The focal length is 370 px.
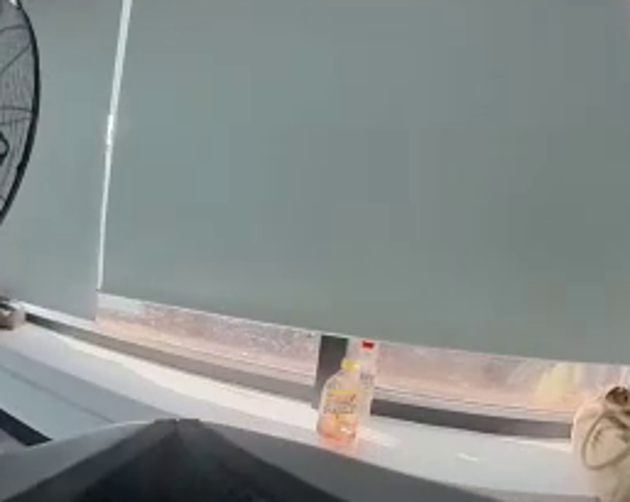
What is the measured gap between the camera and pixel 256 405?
1016 millimetres

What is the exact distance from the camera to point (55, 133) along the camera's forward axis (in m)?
1.229

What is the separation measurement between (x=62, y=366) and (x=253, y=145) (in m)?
0.956

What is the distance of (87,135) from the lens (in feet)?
3.904

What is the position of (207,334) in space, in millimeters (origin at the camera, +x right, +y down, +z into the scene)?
(-372, 304, 1262)

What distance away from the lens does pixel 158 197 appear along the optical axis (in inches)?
44.31

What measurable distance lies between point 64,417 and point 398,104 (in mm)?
1407

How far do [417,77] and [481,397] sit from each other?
3.013ft

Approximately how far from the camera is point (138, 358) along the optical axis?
3.933 ft

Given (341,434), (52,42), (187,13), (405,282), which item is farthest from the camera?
(52,42)

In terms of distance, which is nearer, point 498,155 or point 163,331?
point 498,155

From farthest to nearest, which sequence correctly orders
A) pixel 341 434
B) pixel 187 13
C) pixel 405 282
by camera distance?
pixel 187 13, pixel 405 282, pixel 341 434

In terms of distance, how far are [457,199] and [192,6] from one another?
107.5 cm

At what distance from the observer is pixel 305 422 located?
3.134 feet

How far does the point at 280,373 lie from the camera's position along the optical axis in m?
1.163

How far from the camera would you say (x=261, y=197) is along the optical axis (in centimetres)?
106.0

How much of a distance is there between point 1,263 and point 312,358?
4.802 ft

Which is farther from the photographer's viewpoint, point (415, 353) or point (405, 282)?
point (415, 353)

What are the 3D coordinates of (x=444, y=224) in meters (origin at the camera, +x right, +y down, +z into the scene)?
(0.331, -0.066, 0.973)

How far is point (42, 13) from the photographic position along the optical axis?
4.181 feet

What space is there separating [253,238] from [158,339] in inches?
23.30

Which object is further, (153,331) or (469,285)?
(153,331)

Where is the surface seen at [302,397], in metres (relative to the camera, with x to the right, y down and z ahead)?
(-0.021, 0.443, 1.100)
